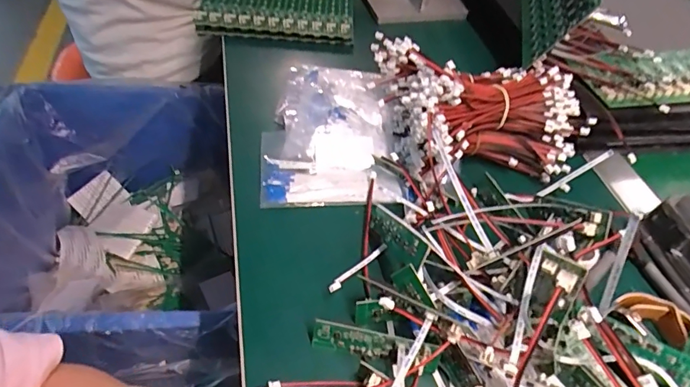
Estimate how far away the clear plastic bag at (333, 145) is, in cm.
41.6
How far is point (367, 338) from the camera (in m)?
0.290
